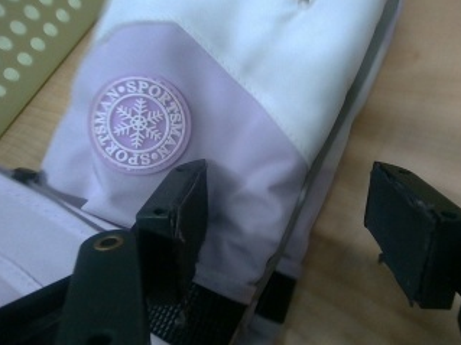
round snowflake badge pixel ... (139,124)
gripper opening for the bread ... Can't see any bread
